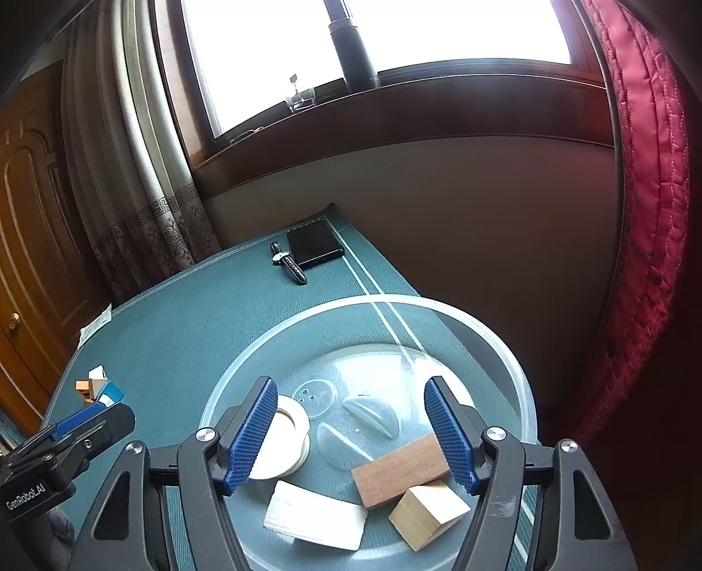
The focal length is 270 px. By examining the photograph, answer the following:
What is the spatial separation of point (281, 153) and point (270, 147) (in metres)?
0.032

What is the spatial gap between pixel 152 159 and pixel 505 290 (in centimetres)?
100.7

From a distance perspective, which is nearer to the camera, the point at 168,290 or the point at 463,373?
the point at 463,373

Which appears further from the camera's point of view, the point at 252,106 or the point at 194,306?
the point at 252,106

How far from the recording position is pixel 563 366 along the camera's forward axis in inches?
21.35

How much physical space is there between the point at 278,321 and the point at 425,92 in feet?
1.436

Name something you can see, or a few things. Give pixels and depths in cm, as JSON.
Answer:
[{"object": "flat pale block", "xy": [316, 518], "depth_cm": 11.0}, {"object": "brown block", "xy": [402, 470], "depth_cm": 13.3}, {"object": "bowl", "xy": [518, 378], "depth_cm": 13.9}]

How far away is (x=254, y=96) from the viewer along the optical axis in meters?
0.548

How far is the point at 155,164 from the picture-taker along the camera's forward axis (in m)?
0.560

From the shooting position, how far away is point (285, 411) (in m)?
0.178

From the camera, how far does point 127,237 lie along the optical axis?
2.274ft

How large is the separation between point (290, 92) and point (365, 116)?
0.735ft

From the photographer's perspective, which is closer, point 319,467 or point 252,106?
point 319,467

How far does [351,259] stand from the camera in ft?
1.227

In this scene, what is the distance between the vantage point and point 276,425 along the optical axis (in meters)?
0.173

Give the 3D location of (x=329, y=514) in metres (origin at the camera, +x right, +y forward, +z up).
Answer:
(-0.013, 0.115, -0.110)

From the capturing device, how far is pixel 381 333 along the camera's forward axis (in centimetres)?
24.8

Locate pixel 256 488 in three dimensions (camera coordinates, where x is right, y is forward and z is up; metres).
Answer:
(-0.067, 0.149, -0.125)
